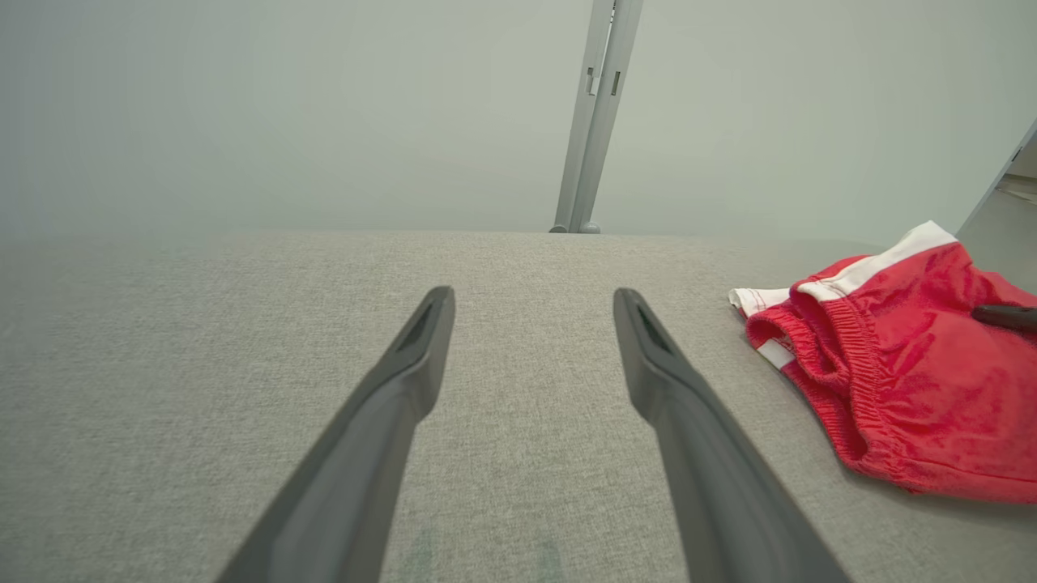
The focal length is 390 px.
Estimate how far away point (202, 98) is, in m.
0.53
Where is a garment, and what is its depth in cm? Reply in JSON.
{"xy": [899, 380], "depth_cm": 21.2}
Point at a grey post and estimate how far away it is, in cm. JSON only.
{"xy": [595, 114], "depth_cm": 64.7}
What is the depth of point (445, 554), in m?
0.15
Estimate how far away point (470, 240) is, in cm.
37.7
